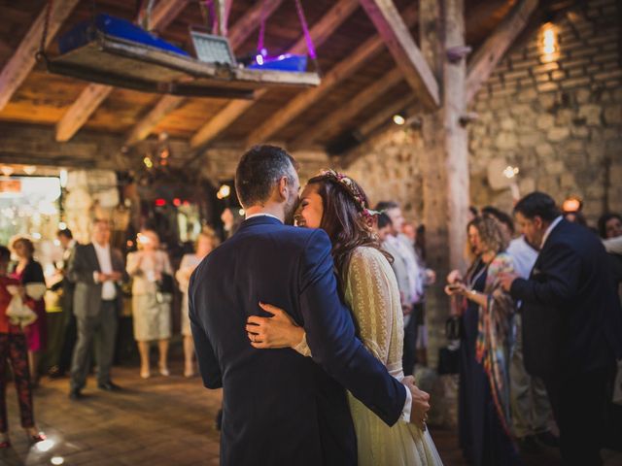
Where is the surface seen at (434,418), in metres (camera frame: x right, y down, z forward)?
(0.93, 1.39, 4.30)

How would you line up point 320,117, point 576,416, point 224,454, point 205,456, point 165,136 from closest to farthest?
point 224,454 → point 576,416 → point 205,456 → point 165,136 → point 320,117

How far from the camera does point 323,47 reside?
7.63 meters

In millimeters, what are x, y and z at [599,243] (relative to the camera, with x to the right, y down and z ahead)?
(1528, 54, 3041)

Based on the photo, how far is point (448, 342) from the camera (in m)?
4.84

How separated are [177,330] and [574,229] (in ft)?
20.5

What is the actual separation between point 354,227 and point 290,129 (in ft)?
26.4

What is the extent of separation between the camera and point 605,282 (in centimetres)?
299

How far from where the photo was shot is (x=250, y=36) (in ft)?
23.1

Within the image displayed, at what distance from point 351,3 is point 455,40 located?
1.90 meters

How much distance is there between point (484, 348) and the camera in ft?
11.3

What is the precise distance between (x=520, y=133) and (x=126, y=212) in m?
5.85

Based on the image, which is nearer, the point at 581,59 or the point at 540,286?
the point at 540,286

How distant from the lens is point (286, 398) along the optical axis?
1.57 m

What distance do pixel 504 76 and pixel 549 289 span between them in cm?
657

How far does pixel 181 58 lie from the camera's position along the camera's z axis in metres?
4.21

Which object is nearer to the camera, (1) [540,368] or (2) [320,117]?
(1) [540,368]

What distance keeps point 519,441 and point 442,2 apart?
367cm

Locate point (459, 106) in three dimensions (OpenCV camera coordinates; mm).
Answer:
(1339, -1146, 5180)

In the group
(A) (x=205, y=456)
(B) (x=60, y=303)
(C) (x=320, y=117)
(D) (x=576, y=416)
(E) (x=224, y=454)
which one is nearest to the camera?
(E) (x=224, y=454)

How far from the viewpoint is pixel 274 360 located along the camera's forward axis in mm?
1606

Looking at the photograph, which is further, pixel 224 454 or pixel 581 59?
pixel 581 59

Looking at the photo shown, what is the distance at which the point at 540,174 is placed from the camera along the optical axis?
27.4ft
